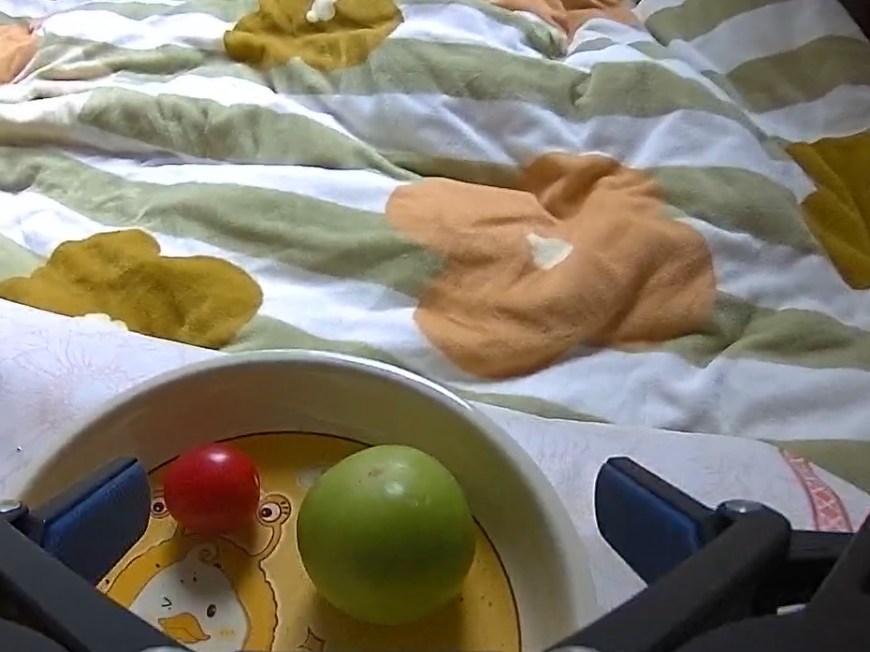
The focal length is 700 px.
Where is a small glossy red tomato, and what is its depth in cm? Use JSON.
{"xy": [214, 487], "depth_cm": 21.9}
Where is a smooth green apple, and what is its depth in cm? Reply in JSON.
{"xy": [386, 534], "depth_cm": 18.3}
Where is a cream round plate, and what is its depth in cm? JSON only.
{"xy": [530, 472], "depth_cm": 20.4}
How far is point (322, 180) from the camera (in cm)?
63.4
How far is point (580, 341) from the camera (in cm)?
50.5
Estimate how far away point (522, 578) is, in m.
0.199
